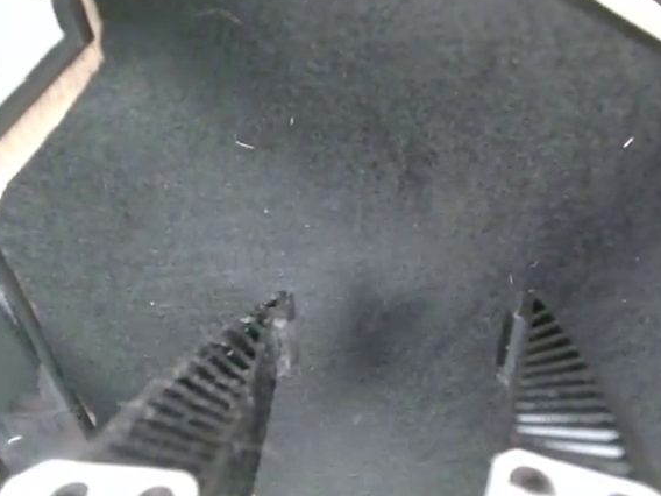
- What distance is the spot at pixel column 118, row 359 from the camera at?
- 7.0 in
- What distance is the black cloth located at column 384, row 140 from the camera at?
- 5.5 in
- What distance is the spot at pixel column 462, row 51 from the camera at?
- 5.1 in
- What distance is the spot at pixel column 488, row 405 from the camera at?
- 7.2 in
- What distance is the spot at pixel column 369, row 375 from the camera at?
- 7.0 in
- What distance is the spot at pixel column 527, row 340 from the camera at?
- 4.2 in
